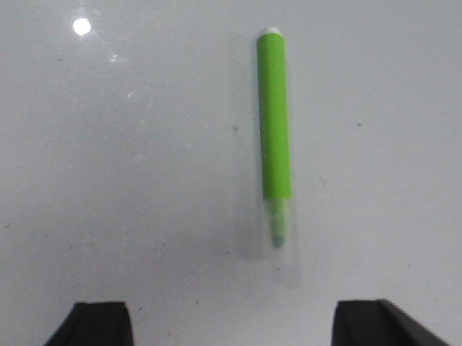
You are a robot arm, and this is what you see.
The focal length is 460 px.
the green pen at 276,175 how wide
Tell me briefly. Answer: Probably around 0.016 m.
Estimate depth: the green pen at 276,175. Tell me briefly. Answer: The green pen at 276,175 sits about 0.262 m away.
